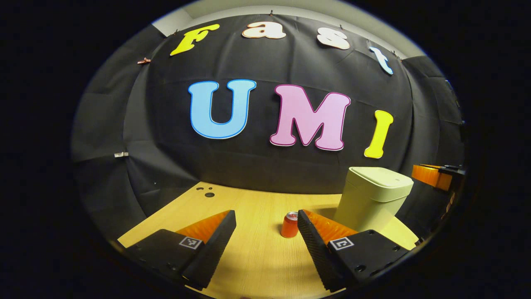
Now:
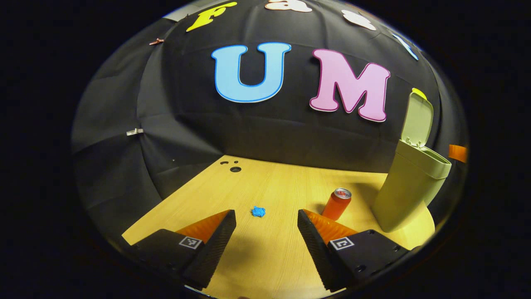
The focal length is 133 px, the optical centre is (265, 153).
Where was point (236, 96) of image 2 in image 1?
[207, 133]
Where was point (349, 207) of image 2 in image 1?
hidden
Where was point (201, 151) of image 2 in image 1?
[179, 177]
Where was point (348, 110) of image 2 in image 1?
[305, 143]
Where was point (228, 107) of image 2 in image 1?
[201, 141]
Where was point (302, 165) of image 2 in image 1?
[268, 190]
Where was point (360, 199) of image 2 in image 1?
hidden
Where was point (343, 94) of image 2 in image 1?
[300, 129]
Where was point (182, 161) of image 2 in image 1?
[163, 184]
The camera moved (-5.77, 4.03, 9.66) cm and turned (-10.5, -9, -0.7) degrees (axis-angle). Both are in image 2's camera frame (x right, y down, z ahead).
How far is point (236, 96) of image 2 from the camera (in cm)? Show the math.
In image 1: (207, 133)
Lens distortion: too large to triangulate
Estimated depth ≈ 49.5 cm
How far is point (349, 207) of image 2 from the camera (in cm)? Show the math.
In image 1: hidden, so can't triangulate
Estimated depth ≈ 37.3 cm
